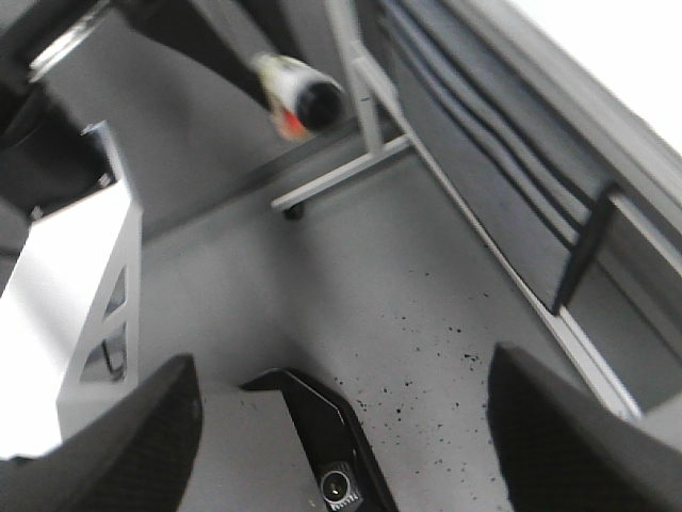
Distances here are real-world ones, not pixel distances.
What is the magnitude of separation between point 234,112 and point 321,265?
1.276 feet

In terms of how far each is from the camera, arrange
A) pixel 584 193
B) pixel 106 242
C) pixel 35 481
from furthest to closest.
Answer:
pixel 106 242 > pixel 584 193 > pixel 35 481

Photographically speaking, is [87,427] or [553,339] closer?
[87,427]

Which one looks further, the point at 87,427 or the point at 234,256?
the point at 234,256

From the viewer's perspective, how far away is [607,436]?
7.8cm

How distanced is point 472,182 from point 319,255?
62.4 cm

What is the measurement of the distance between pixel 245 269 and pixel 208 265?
101 mm

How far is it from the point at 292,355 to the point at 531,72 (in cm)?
87.8

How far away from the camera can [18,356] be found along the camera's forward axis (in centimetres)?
43.6

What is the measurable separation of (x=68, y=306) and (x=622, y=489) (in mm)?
475

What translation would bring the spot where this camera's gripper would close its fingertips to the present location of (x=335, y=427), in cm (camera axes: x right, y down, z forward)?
(-1.9, 29.3, 81.6)

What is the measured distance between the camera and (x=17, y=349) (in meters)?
0.439

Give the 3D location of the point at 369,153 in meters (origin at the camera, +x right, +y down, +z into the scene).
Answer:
(0.057, -0.218, 1.241)

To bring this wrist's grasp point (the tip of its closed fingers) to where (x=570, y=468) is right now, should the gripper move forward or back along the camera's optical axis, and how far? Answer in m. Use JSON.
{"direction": "back", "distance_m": 0.036}

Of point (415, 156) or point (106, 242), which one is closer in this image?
point (106, 242)

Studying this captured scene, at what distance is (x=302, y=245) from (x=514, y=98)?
83.4 cm

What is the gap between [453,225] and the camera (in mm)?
1194

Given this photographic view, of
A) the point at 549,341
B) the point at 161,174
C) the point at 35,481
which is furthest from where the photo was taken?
the point at 161,174

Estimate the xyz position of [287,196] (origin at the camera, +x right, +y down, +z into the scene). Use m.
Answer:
(-0.142, -0.117, 1.271)

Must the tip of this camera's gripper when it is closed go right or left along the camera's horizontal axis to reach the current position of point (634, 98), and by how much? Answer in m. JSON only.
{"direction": "right", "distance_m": 0.165}

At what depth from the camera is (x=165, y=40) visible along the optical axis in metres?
0.187

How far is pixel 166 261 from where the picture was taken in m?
1.310

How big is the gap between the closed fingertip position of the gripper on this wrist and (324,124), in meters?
0.103

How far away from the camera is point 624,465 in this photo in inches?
2.74

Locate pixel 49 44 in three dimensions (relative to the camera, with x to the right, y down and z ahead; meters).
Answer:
(-0.130, -0.088, 0.231)

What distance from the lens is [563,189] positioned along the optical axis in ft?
1.504

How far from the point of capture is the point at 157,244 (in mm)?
1336
